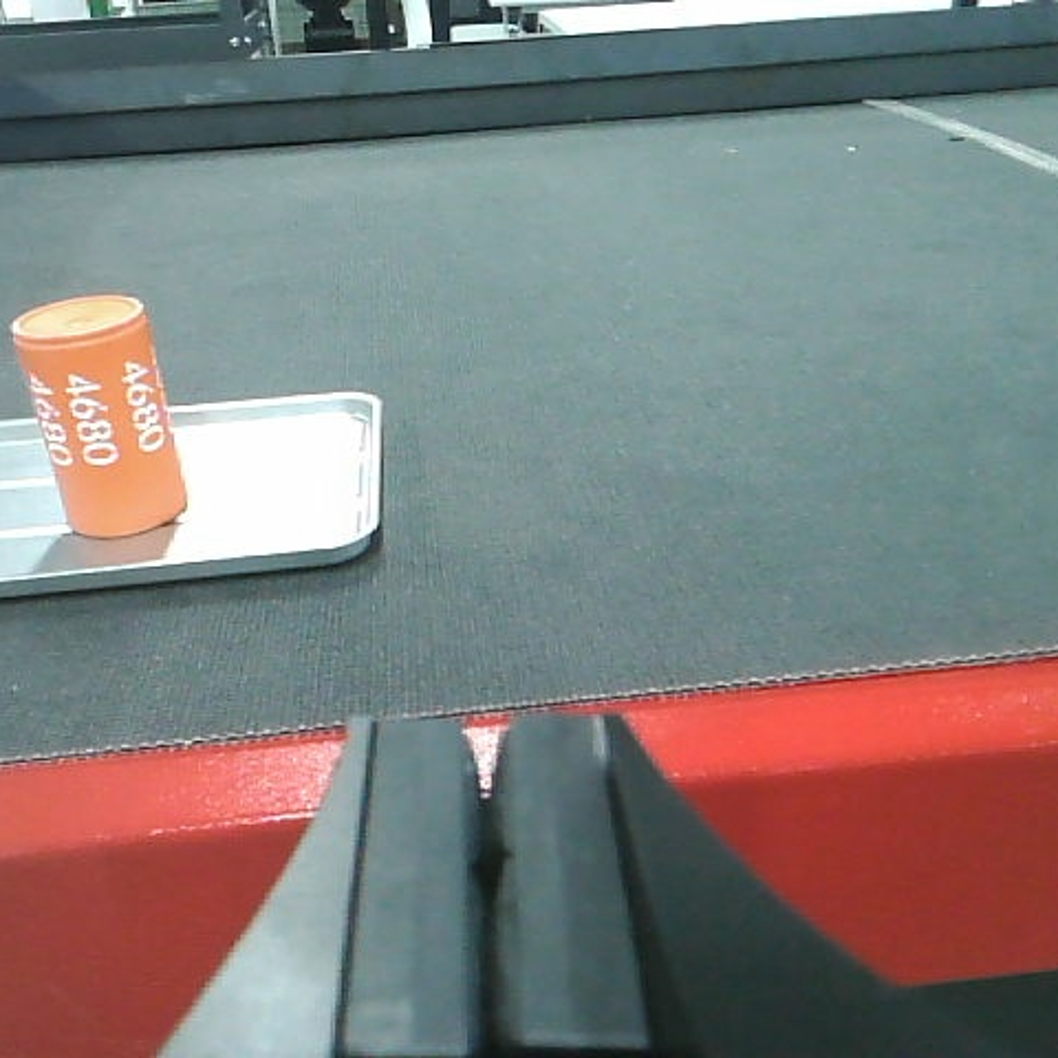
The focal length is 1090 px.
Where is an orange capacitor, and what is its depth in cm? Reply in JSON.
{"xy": [84, 347], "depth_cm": 38.3}
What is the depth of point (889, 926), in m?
0.289
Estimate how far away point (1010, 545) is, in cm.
37.2
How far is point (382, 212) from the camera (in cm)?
83.9
